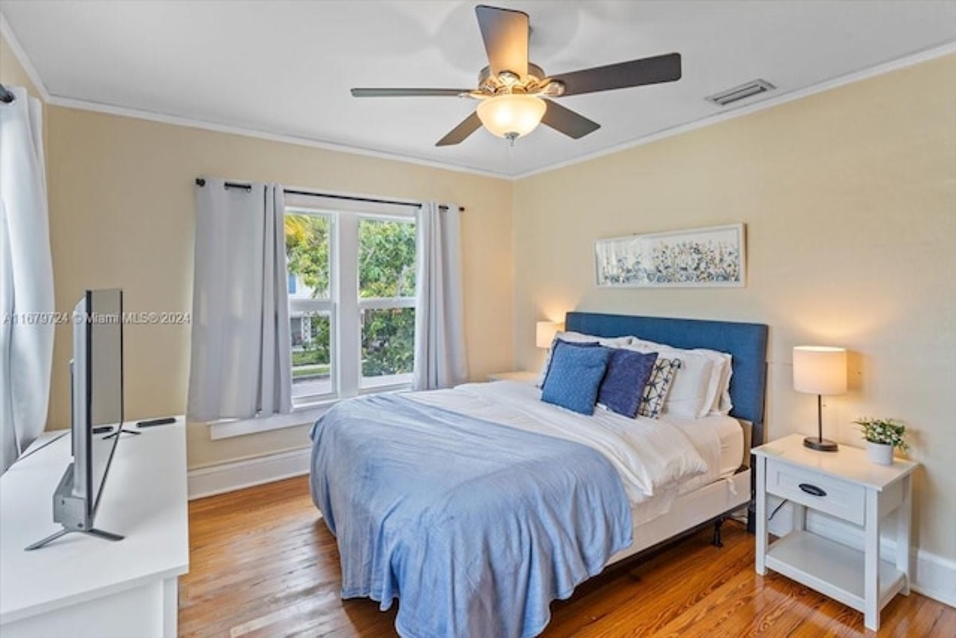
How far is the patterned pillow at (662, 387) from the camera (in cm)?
282.0
